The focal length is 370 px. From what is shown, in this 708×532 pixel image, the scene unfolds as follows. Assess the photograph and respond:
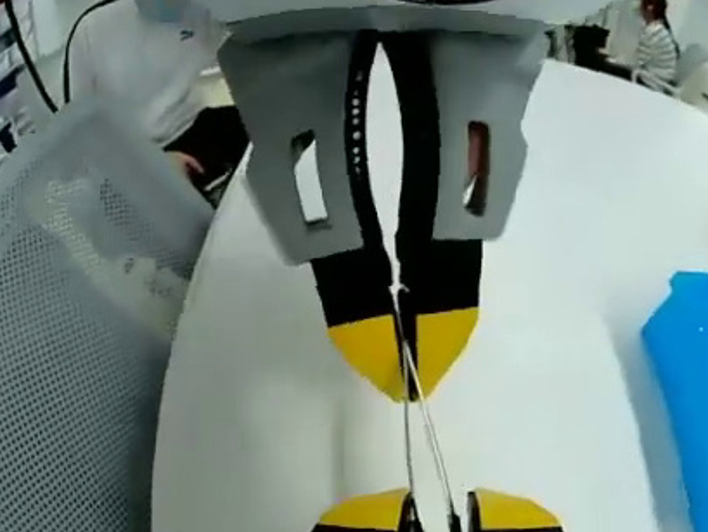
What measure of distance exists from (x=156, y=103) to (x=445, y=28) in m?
0.895

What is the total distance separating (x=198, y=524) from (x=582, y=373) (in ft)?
0.736

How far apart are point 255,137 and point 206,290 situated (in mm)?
171

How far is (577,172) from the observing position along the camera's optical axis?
11.66 inches

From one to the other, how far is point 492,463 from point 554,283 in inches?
4.98

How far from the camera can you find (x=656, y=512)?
107 millimetres

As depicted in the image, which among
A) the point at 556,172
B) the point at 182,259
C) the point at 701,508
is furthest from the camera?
the point at 556,172

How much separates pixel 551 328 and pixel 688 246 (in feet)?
0.640

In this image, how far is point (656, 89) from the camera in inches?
54.51

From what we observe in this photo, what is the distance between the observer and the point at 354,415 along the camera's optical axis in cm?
17.1

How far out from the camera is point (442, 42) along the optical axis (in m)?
0.075

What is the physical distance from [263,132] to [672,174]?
18.19 inches

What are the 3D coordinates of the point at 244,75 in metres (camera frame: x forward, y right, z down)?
(0.078, -0.029, -0.046)

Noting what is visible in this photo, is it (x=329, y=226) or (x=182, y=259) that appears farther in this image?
(x=182, y=259)

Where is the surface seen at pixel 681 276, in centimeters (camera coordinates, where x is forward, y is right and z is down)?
(14.7, 18.3, -0.1)

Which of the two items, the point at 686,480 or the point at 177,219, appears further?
the point at 177,219

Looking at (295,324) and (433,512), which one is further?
(295,324)

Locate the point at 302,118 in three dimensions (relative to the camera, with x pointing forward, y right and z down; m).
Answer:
(0.085, -0.014, -0.036)

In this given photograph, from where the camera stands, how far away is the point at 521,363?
17.9 cm

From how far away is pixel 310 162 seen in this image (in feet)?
1.046

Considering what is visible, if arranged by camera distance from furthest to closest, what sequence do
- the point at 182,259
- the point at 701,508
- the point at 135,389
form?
the point at 182,259, the point at 135,389, the point at 701,508

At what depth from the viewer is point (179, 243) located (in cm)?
25.9

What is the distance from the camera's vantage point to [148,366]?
20.3 cm
